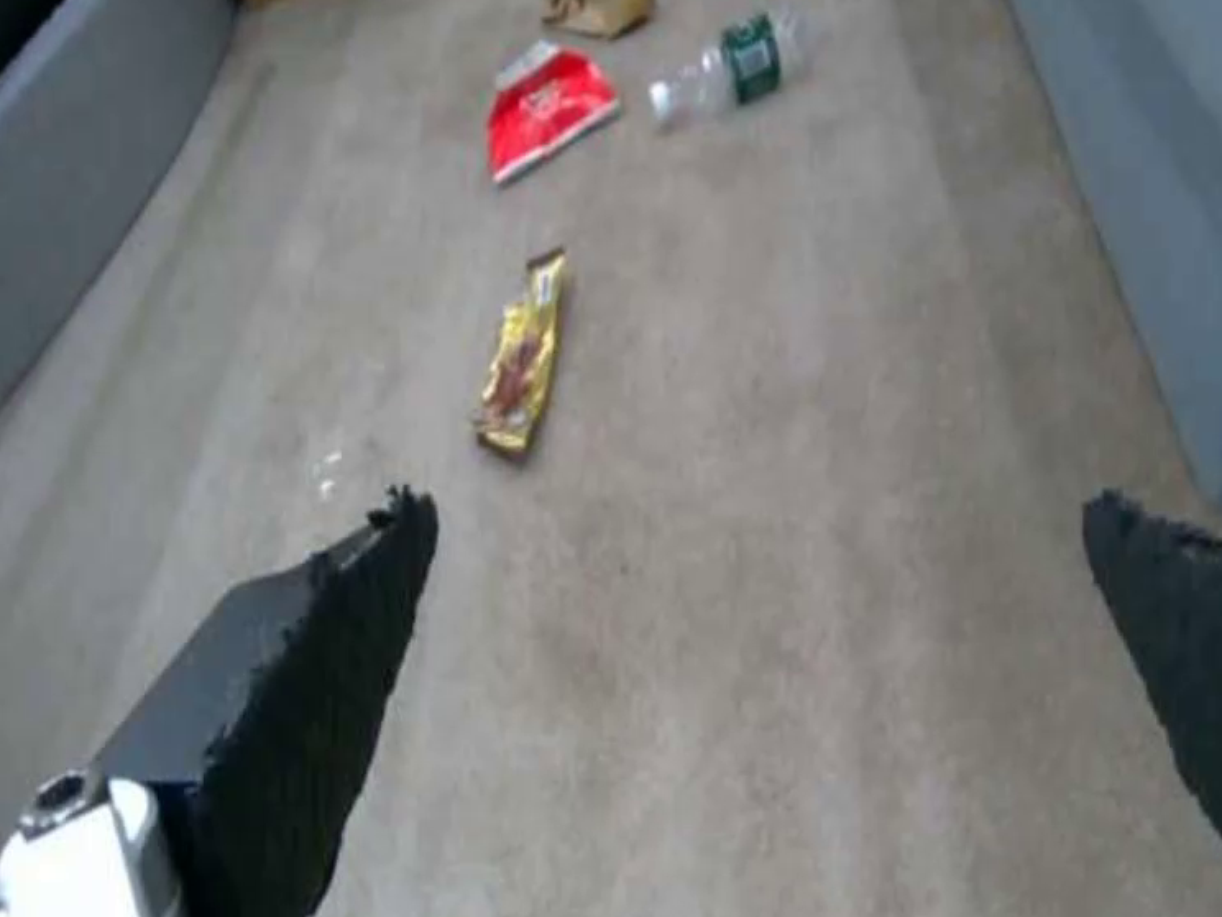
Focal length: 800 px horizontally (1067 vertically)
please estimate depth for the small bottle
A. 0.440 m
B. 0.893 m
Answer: B. 0.893 m
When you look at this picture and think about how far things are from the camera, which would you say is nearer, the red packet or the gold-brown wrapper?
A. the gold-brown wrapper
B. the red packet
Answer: A. the gold-brown wrapper
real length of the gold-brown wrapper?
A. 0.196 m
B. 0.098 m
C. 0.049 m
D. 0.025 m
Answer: A. 0.196 m
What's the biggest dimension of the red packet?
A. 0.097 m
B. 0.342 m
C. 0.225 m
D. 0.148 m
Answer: D. 0.148 m
